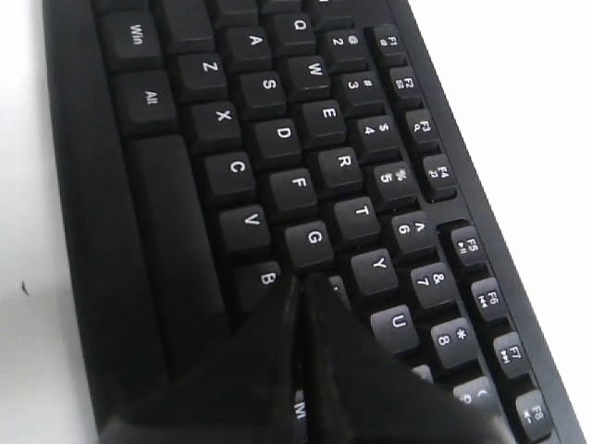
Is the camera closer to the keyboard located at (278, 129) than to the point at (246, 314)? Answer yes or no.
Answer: No.
